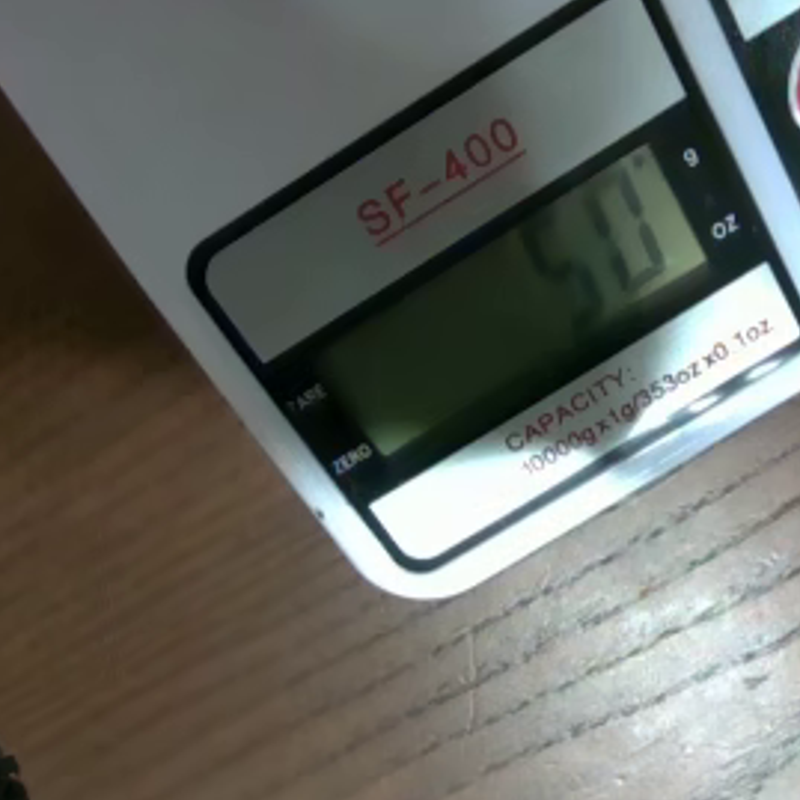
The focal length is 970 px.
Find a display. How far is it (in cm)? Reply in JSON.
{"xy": [557, 281], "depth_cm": 13.0}
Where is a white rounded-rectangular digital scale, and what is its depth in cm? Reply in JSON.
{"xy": [530, 176], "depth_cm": 12.4}
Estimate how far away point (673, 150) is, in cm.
12.5
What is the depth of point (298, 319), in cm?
12.7
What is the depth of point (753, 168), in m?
0.13
